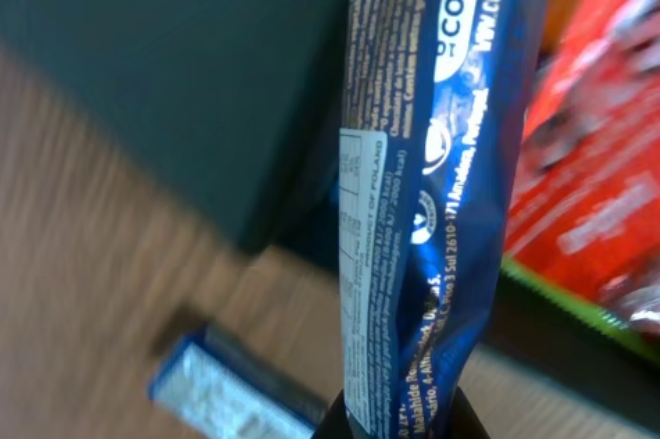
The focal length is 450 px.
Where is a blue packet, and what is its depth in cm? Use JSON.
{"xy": [443, 53], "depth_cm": 5.5}
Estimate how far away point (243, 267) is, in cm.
20.2
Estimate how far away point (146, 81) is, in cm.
17.8
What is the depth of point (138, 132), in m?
0.185
